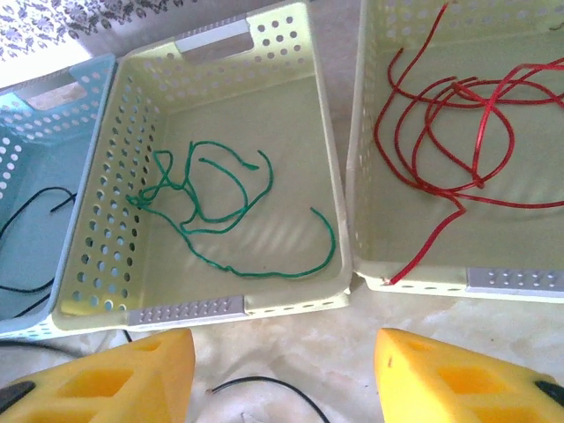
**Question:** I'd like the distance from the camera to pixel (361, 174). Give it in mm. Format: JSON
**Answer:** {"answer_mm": 247}

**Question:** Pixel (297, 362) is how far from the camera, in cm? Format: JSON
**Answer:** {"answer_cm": 25.8}

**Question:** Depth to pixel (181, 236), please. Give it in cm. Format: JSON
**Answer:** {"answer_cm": 33.7}

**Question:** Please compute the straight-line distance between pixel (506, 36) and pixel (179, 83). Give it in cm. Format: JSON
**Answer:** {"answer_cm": 34.4}

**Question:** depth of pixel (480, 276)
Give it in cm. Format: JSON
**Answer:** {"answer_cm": 17.5}

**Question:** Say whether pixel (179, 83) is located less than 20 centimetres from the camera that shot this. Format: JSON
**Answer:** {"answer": false}

